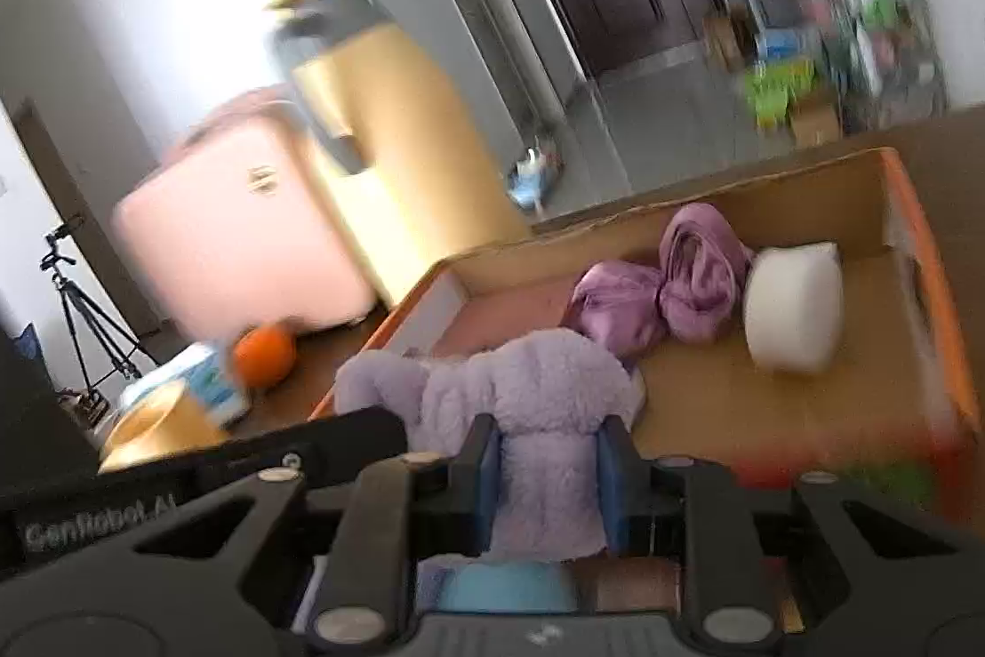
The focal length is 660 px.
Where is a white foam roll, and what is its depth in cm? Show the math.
Position in the image: (796, 306)
Endpoints: (793, 247), (793, 372)
Apparent size = 372 - 247 = 125 px
Real size ≈ 6.3 cm
Depth = focal length * real size / apparent size = 660 * 6.3 / 125 = 33.3 cm
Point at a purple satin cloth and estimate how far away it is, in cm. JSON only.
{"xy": [662, 292], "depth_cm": 39.7}
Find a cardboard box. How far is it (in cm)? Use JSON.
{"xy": [938, 310], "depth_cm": 22.5}
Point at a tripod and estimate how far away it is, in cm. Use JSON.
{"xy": [84, 310], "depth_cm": 222.3}
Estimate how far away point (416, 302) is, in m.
0.463
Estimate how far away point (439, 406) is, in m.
0.167
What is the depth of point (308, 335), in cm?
69.3
